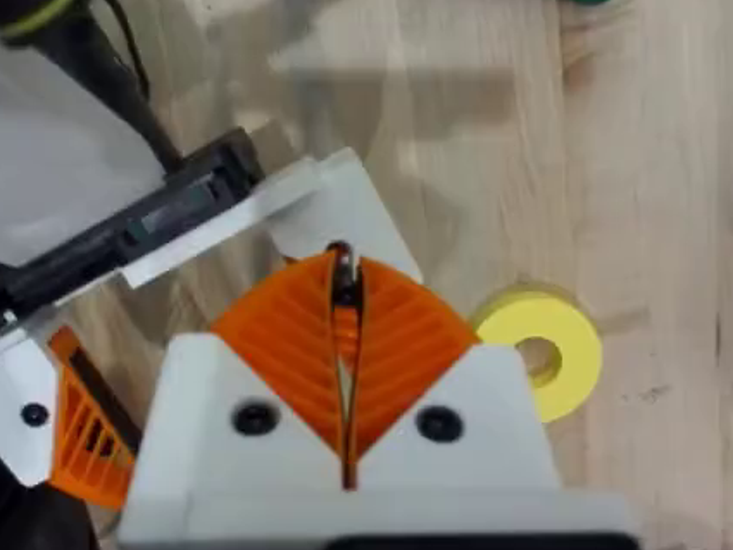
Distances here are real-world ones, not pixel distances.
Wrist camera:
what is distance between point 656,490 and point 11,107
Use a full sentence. Measured in 3D, the distance from point 656,490 to point 11,107 is 47.9 centimeters.
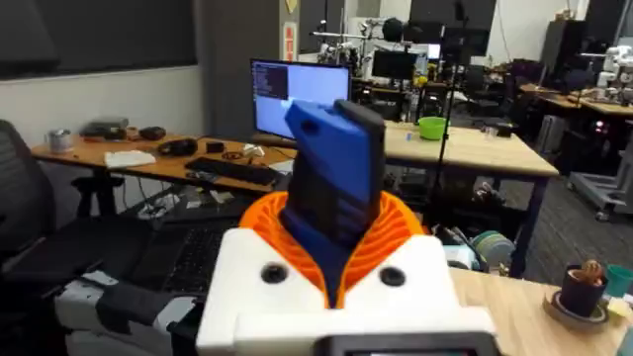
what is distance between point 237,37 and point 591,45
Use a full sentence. Measured in 3D, the distance from point 237,37 to point 591,45 is 520.4 centimeters.
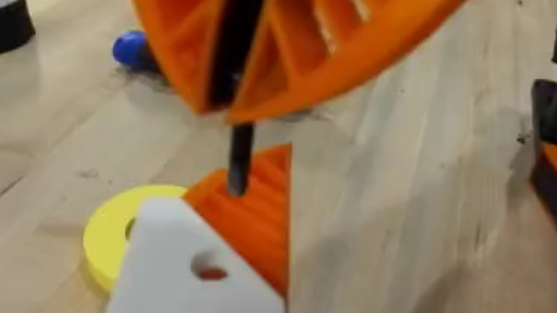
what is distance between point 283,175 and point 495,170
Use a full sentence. Measured in 3D, the distance from point 283,175 to point 495,170 is 35.6 centimeters.
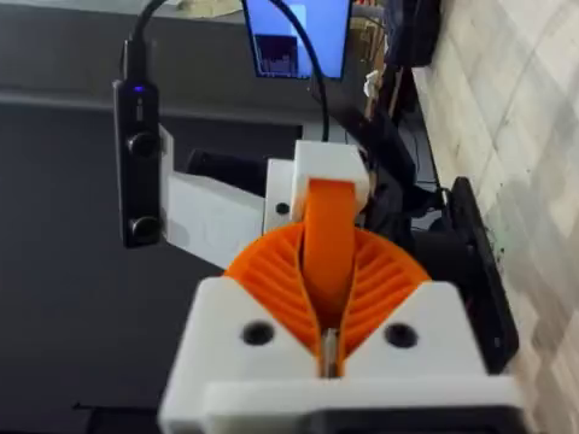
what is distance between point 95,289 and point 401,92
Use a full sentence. Measured in 3D, the distance from point 95,289 to point 401,92 is 173.6 centimeters.
